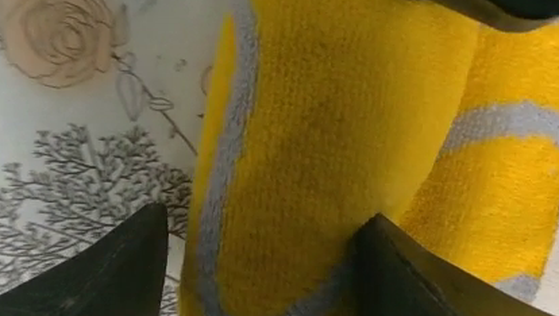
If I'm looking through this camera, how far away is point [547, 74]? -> roughly 5.8 in
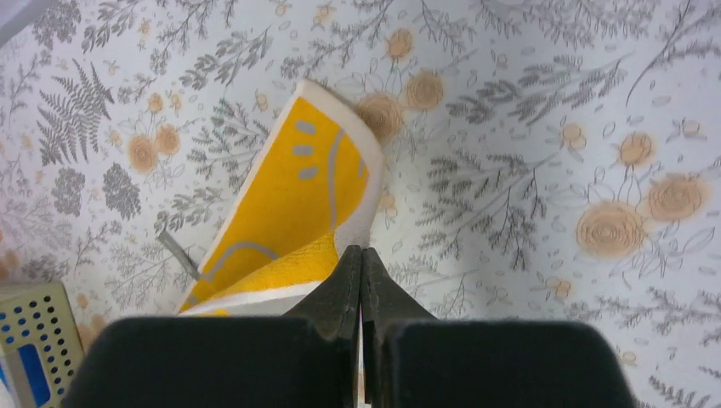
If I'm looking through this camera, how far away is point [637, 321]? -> roughly 9.9 in
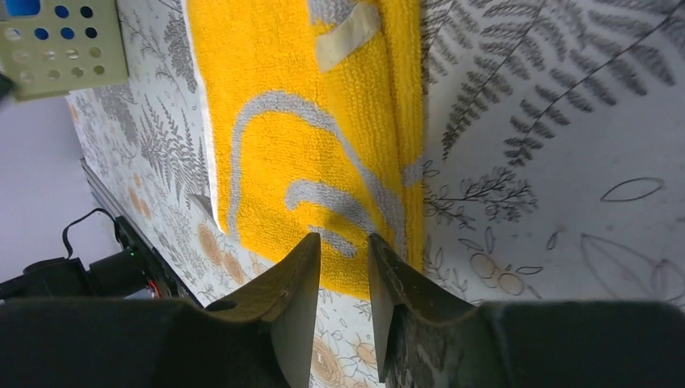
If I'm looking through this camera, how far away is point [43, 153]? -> roughly 24.1 in
